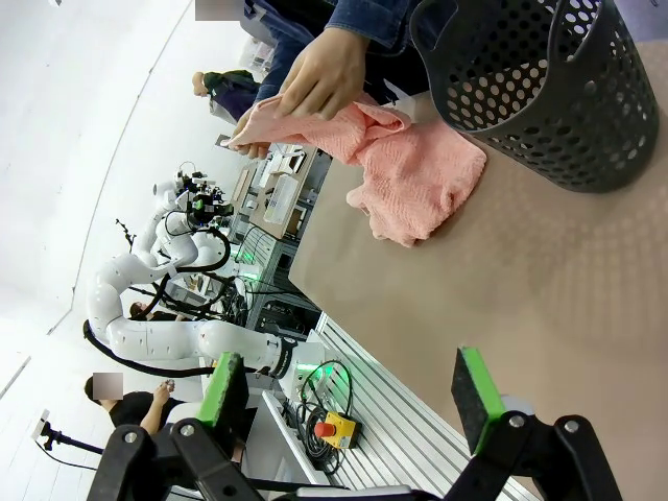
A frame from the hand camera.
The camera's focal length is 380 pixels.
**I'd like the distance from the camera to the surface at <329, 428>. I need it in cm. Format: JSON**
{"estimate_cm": 85.9}

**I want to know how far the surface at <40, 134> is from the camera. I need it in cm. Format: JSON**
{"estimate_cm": 320.2}

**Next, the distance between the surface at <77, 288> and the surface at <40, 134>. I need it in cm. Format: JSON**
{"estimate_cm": 192.5}

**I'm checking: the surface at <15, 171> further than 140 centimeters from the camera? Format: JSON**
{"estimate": true}

